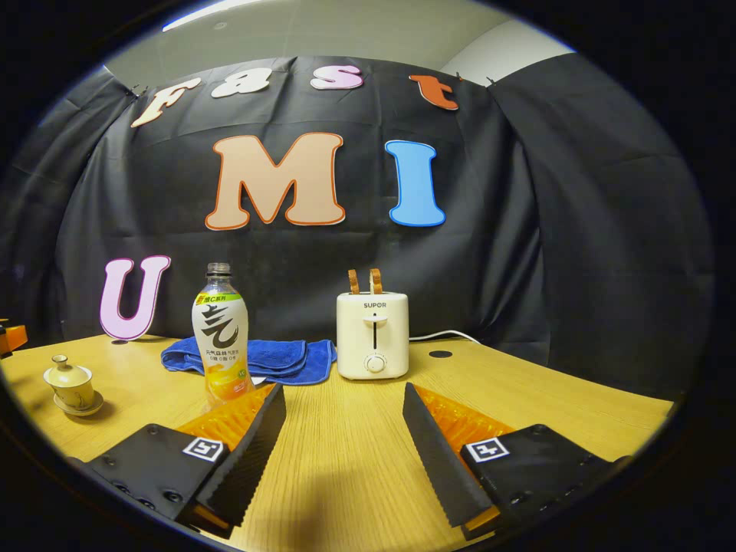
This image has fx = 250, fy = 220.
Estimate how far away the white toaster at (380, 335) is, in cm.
43.2
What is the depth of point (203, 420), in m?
0.09
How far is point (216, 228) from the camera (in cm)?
60.7
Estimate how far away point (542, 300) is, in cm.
66.1
